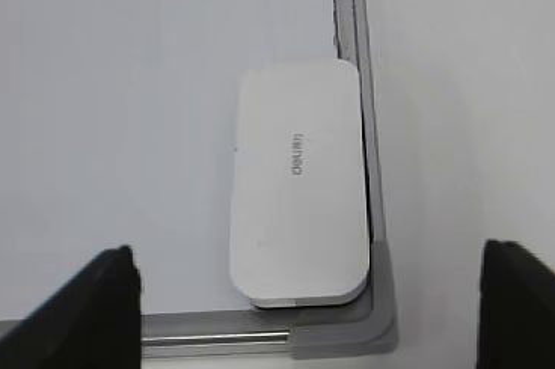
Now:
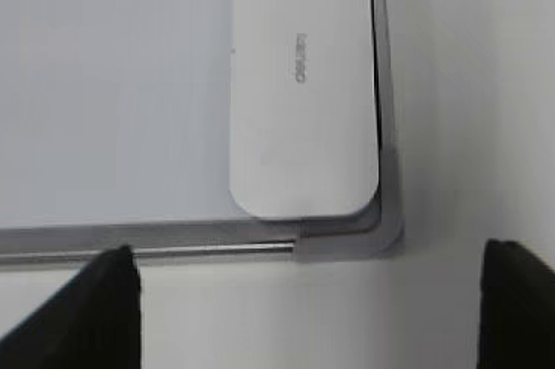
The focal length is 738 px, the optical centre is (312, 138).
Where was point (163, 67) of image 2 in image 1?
[171, 172]
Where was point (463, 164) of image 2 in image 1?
[452, 261]
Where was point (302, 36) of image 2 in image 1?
[298, 136]
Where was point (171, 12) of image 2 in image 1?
[181, 125]
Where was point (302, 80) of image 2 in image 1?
[298, 173]
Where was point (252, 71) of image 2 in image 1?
[253, 168]
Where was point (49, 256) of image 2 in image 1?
hidden
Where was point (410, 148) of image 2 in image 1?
[402, 245]
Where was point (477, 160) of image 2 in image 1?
[465, 257]
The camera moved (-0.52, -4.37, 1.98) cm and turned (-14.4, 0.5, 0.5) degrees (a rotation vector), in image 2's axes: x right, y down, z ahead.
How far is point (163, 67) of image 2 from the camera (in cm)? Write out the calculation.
Same point in image 1: (171, 172)
Lens distortion: small
Without the rotation = (171, 172) rotated by (14.4, -0.5, -0.5) degrees = (161, -14)
Shift in y = -14 - 67 = -81 px
Pixels from centre = -14 - 138 = -152 px
Depth = (focal length · move down - pixels from centre · move ahead) / shift = (738 · (-4.37) - (-152) · 1.98) / (-81) = (-3225.06 - (-300.96)) / (-81) = -2924.1 / (-81) = 36.1 cm
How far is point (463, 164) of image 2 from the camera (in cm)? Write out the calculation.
Same point in image 1: (452, 261)
Lens distortion: small
Without the rotation = (452, 261) rotated by (14.4, -0.5, -0.5) degrees = (444, 73)
Shift in y = 73 - 164 = -91 px
Pixels from centre = 73 - 138 = -65 px
Depth = (focal length · move down - pixels from centre · move ahead) / shift = (738 · (-4.37) - (-65) · 1.98) / (-91) = (-3225.06 - (-128.7)) / (-91) = -3096.36 / (-91) = 34.0 cm
